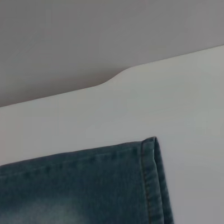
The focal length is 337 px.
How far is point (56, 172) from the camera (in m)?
0.431
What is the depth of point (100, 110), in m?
0.484
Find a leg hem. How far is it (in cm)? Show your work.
Position in the image: (151, 179)
Edge pixels: (144, 183), (165, 180)
Apparent size = √((165 − 144)² + (183 − 180)²) = 21 px
Actual size ≈ 2.5 cm
Distance from the camera = focal length × actual size / apparent size = 337 × 2.5 / 21 = 40.1 cm
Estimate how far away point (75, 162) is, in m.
0.431
